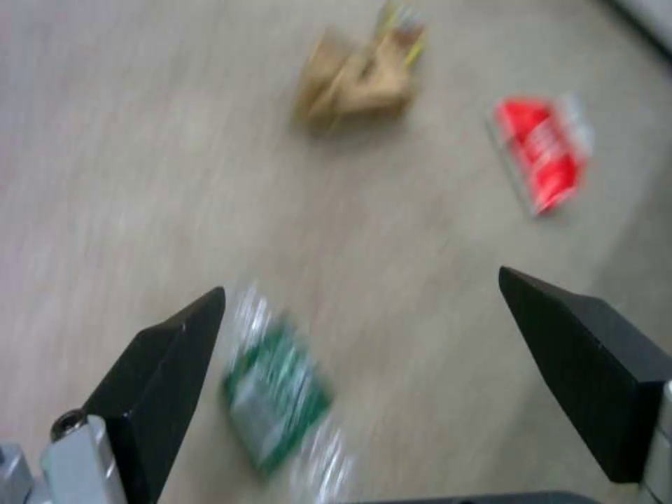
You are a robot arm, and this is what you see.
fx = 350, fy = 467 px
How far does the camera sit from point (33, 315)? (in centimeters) Roughly 25.9 centimeters
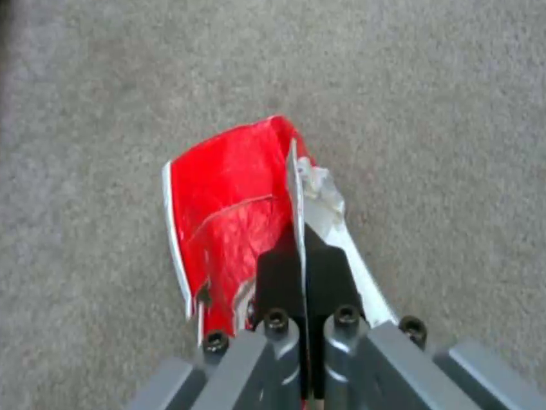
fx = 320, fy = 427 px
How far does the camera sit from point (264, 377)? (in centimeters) Roughly 8.0 centimeters
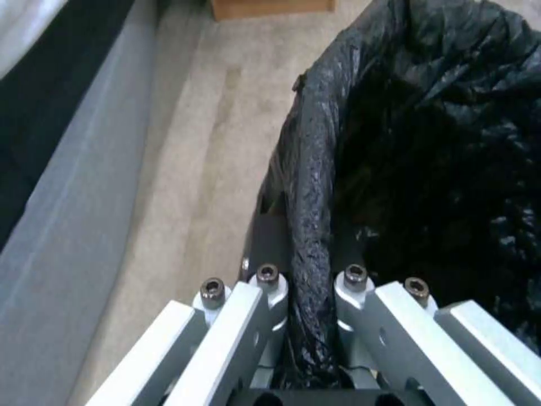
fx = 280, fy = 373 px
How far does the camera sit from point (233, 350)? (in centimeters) Roughly 7.0 centimeters
